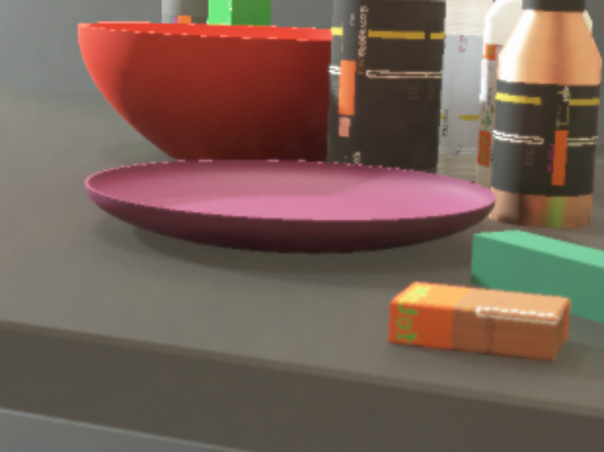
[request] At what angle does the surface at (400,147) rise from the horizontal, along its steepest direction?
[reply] 90°.
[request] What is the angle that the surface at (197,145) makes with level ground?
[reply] 39°.
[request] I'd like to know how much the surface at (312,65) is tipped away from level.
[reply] 76°.
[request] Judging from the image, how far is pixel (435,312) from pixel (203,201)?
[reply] 0.258m.
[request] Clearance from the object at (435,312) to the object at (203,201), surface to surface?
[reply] 0.087m.
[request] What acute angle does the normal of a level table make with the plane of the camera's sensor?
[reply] 10°.
